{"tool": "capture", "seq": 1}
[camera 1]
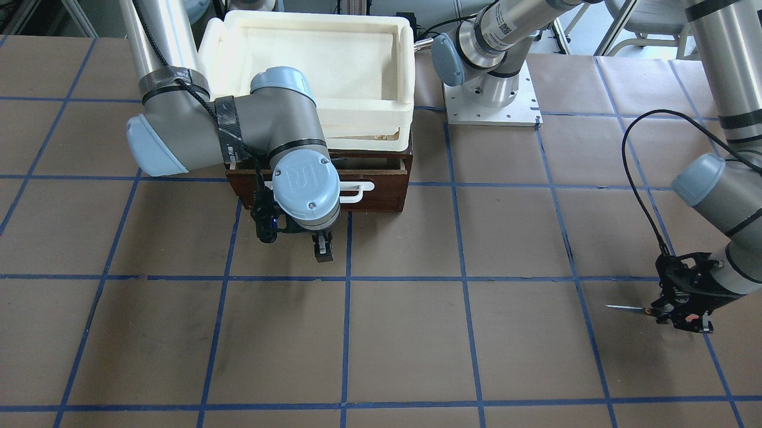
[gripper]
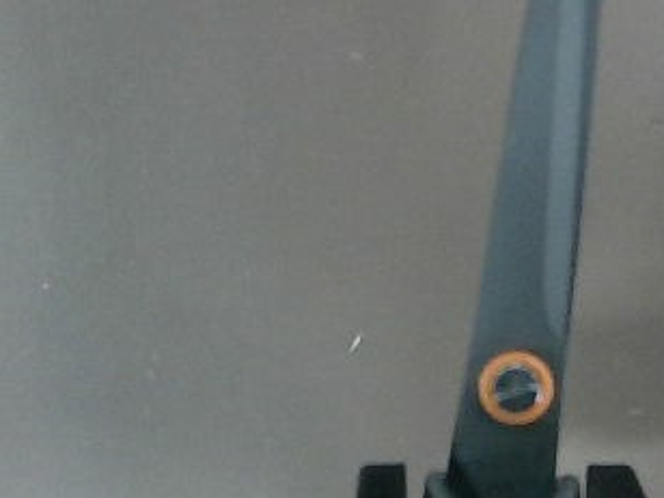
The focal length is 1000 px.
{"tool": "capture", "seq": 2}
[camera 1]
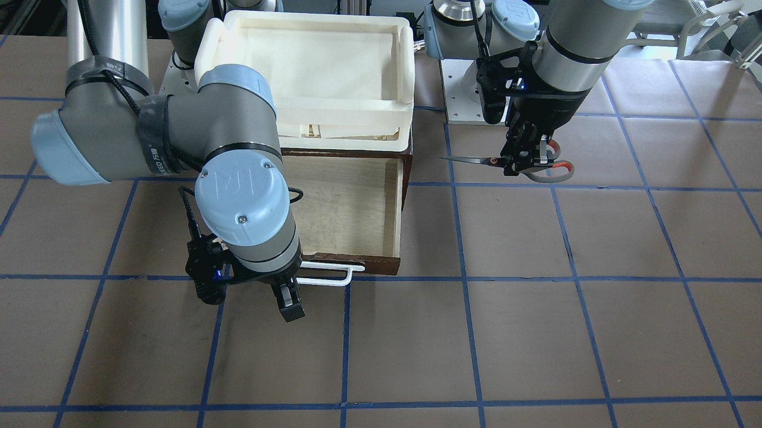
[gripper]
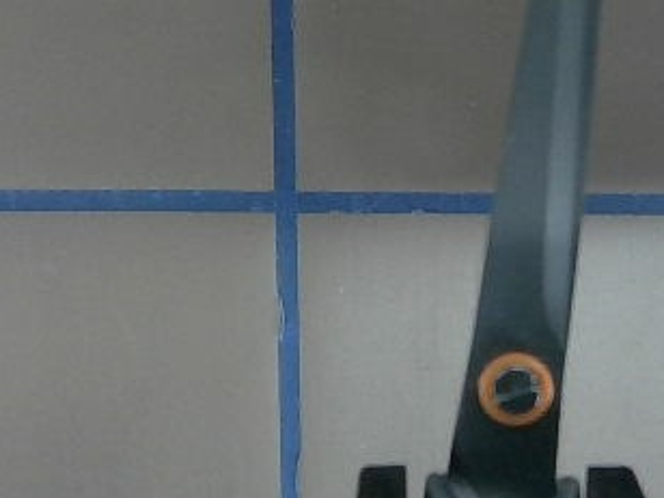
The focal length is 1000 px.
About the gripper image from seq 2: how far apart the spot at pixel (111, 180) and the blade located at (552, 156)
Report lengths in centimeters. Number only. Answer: 34.9
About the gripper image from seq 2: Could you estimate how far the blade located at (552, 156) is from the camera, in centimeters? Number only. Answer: 14.6
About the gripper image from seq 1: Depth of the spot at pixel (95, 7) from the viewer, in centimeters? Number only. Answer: 18.6
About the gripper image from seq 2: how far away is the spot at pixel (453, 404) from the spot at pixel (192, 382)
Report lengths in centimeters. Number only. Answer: 12.6
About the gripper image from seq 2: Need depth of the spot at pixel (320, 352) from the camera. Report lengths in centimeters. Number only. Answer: 47.8
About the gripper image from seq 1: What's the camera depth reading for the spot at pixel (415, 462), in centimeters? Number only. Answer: 19.3
